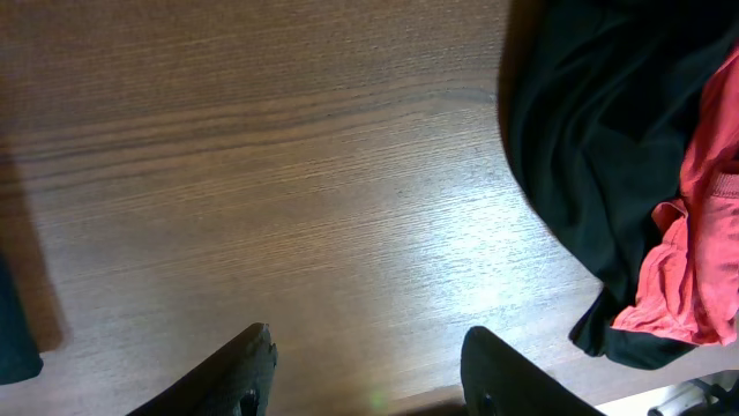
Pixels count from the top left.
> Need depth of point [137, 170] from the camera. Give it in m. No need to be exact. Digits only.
0.25
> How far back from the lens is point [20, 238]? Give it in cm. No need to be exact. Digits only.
25
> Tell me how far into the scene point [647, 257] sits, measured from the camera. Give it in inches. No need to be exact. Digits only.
13
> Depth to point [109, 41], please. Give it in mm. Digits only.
215
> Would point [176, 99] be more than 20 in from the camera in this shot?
no
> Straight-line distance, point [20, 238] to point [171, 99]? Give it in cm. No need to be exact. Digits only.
14
